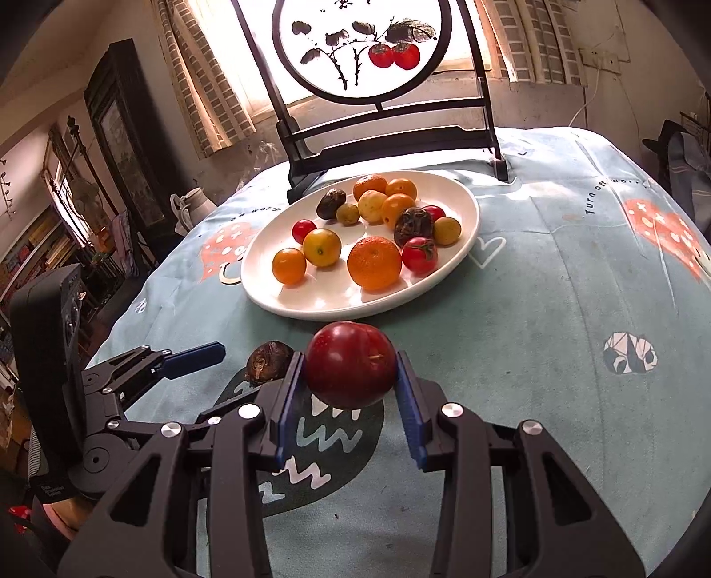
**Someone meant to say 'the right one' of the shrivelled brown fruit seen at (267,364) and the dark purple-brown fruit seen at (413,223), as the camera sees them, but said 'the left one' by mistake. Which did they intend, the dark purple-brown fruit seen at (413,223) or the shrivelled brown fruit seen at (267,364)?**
the dark purple-brown fruit

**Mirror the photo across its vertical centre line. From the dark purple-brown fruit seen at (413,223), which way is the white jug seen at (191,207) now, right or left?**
right

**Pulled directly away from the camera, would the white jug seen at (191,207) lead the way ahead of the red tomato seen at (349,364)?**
yes

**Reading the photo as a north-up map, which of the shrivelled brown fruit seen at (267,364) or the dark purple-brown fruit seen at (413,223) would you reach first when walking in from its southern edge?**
the shrivelled brown fruit

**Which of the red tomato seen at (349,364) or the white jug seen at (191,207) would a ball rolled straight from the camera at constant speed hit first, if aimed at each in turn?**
the red tomato

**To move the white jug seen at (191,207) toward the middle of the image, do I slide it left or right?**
right

